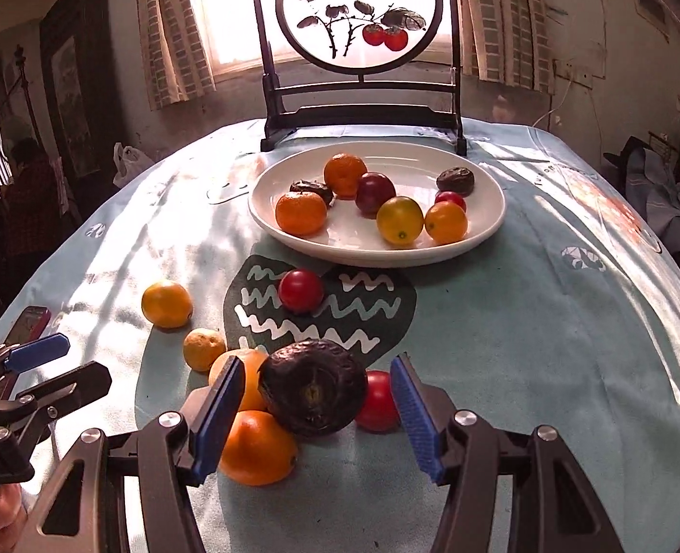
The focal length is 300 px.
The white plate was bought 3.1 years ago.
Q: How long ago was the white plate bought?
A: The white plate was bought 3.1 years ago.
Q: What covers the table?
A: The table is covered with a pale blue-green patterned cloth.
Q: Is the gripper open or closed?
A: The gripper is open.
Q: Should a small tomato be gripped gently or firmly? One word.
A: Gently
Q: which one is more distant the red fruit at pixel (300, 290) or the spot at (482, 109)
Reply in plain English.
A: The spot at (482, 109), I'd say.
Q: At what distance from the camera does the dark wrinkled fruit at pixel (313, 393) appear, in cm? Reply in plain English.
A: 11.6 cm from the camera.
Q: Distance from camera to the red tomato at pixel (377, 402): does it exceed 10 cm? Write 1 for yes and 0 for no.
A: 1
